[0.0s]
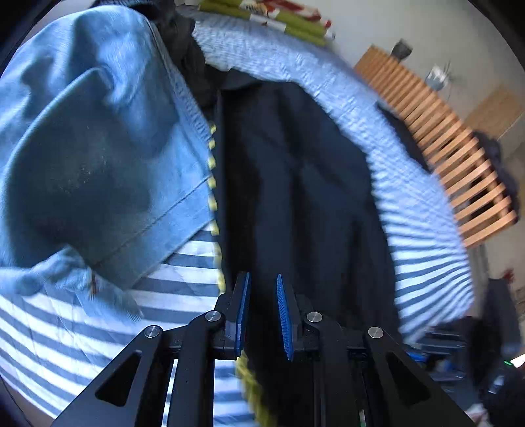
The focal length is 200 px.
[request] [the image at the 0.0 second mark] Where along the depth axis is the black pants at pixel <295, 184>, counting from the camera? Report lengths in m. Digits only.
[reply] 0.21
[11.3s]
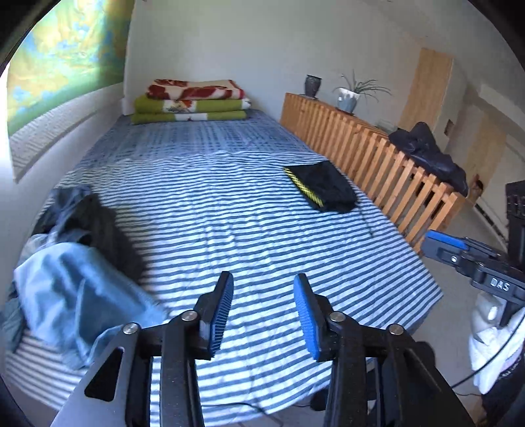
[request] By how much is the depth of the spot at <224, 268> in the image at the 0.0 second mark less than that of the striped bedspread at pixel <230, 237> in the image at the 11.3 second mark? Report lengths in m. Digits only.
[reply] 0.37
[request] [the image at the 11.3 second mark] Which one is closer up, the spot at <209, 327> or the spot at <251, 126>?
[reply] spot at <209, 327>
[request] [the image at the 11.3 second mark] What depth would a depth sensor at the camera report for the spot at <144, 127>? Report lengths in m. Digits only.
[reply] 1.12
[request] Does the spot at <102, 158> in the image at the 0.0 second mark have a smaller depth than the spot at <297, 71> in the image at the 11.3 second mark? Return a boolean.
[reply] True
